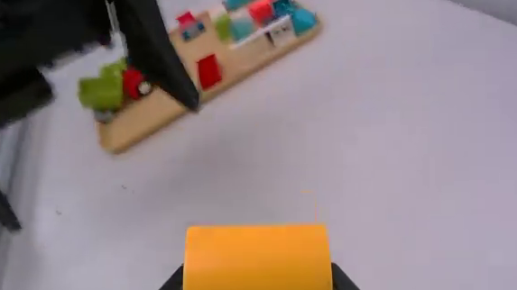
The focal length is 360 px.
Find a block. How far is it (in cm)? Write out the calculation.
Position in the image: (209, 70)
Edges: (199, 77), (219, 66)
Size in pixels = sqrt((219 - 199)**2 + (77 - 66)**2) = 23 px
Physical size ~ 3.4 cm
Depth = focal length * physical size / size in pixels = 360 * 3.4 / 23 = 53.2 cm
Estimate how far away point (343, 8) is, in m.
0.536
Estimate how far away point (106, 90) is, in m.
0.553
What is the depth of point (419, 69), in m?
0.394
